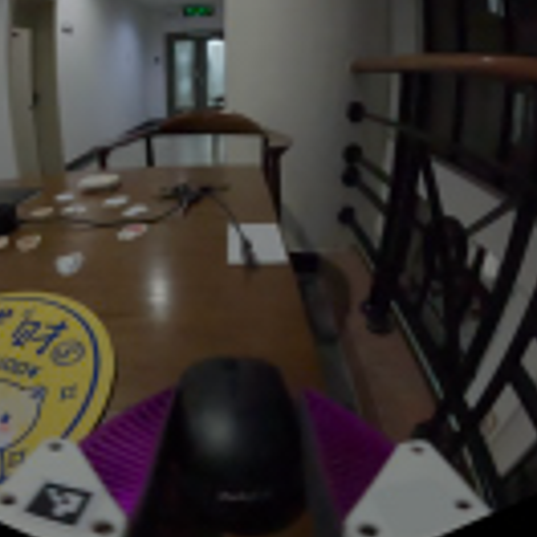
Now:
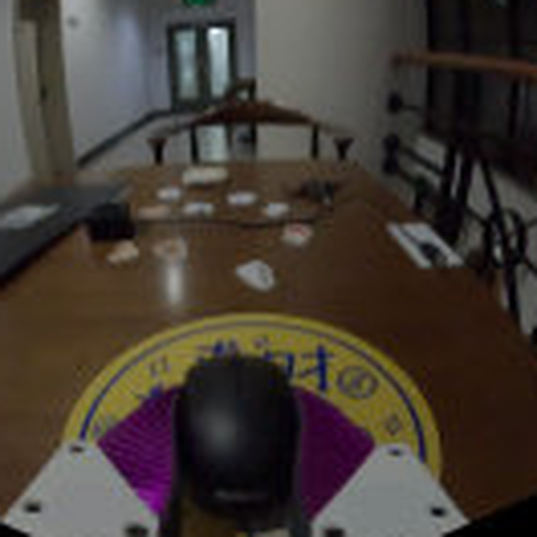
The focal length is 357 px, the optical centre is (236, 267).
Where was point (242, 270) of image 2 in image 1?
[61, 259]
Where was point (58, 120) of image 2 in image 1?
[50, 125]
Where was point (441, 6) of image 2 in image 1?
[438, 20]
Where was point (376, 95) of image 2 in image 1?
[336, 105]
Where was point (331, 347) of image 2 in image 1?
[70, 322]
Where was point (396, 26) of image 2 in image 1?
[359, 34]
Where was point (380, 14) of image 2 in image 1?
[342, 22]
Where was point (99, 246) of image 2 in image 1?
out of view
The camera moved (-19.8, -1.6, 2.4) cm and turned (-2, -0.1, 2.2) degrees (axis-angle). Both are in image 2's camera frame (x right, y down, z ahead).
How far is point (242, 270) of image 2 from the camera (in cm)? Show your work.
Same point in image 1: (61, 259)
Lens distortion: too large to triangulate
Depth: about 33.6 cm
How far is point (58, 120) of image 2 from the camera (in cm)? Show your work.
Same point in image 1: (50, 125)
Lens distortion: too large to triangulate
Depth: about 299.8 cm
